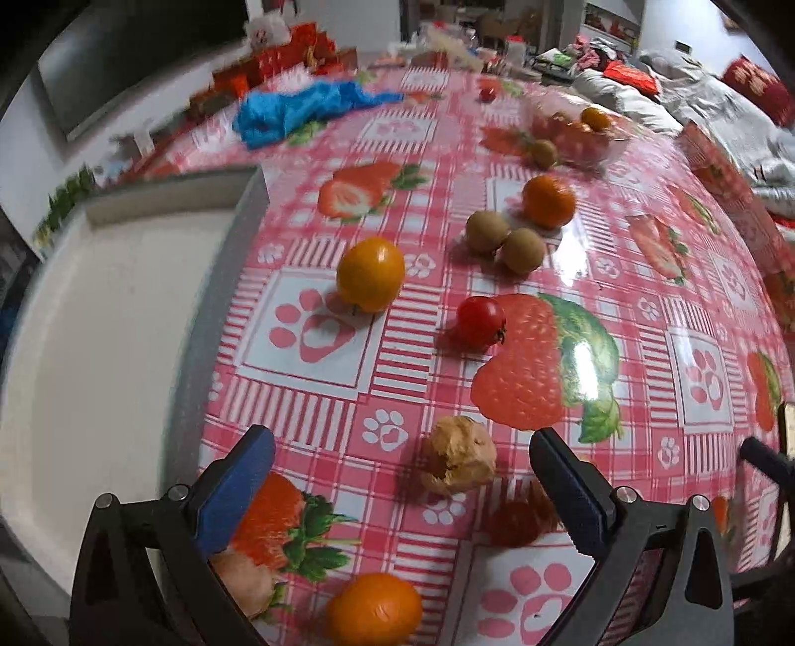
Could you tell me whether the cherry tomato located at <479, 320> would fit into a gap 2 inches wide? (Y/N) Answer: Y.
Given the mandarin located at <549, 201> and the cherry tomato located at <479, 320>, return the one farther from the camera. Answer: The mandarin.
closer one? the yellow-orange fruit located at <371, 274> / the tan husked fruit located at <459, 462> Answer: The tan husked fruit.
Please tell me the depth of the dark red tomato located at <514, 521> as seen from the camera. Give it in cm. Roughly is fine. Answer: 11 centimetres.
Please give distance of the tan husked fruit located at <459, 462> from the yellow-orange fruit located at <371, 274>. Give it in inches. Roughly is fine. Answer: 3 inches.
